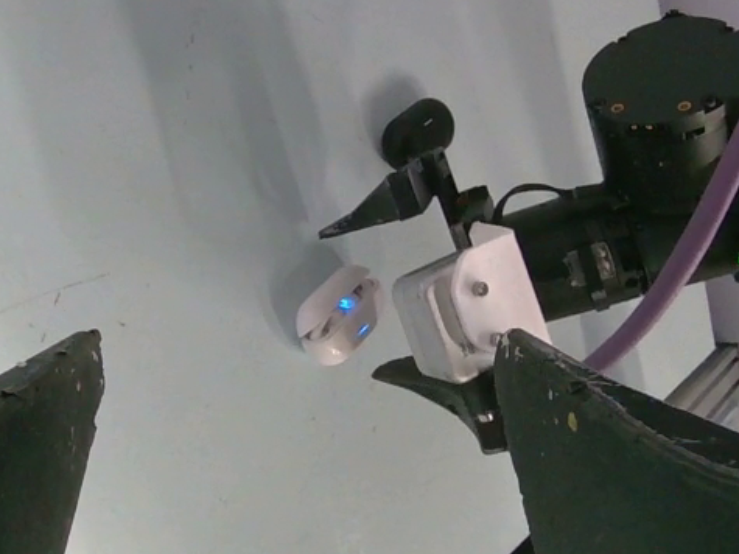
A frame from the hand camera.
the point at (101, 458) range from camera:
31.5 cm.
straight-line distance the point at (738, 464) to the point at (430, 140):
39.3 cm.
measured depth of the point at (738, 464):
8.2 cm.
closer: the point at (672, 223) or the point at (661, 475):
The point at (661, 475).
distance the point at (101, 458) to the point at (672, 223):
28.0 cm.
distance camera to the point at (72, 476):
12.4 cm.
the point at (430, 140) range from camera:
45.8 cm.
